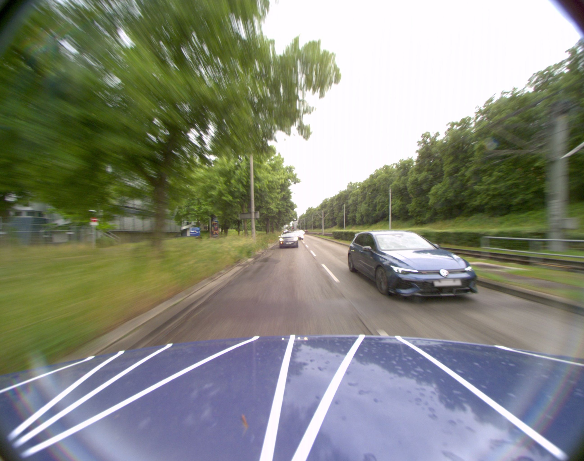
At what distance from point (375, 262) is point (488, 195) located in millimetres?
33386

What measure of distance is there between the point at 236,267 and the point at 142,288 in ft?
15.1

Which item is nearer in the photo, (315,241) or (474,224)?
(315,241)

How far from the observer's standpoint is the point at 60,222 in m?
22.9

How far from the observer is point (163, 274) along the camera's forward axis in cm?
457

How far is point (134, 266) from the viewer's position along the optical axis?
5505 mm

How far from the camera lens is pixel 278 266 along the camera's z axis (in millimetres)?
9571

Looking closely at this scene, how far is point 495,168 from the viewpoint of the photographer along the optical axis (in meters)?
27.8

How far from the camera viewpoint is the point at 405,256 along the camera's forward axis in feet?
17.3

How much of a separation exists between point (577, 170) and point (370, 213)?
41335 millimetres

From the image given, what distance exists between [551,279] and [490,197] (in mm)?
30148

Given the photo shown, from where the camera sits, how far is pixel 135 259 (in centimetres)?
561

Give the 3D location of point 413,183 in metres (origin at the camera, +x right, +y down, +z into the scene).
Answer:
(24.25, -10.00, 41.24)

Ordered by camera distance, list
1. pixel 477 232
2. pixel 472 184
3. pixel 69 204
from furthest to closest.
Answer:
pixel 472 184 → pixel 477 232 → pixel 69 204

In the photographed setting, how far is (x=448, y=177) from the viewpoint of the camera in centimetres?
3452

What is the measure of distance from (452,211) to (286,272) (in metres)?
39.4

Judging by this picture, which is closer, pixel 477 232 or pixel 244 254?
pixel 244 254

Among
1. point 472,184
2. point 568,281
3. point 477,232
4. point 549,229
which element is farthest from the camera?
point 472,184

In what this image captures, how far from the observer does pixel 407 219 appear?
47360 millimetres

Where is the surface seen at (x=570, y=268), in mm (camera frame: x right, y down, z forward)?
(9593, 1237, 7084)

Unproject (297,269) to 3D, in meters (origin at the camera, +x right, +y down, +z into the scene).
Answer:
(0.17, 1.54, 8.56)

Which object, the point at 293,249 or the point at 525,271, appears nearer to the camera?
the point at 525,271

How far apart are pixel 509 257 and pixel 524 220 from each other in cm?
2236
